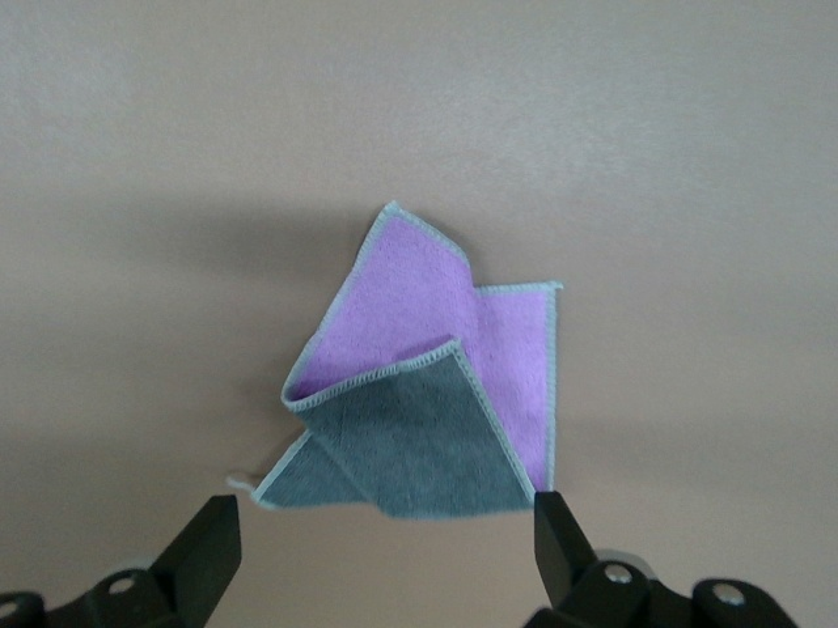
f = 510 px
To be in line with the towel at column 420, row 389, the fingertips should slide 1.1 cm to the right.
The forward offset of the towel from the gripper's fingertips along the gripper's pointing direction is 10.1 cm.
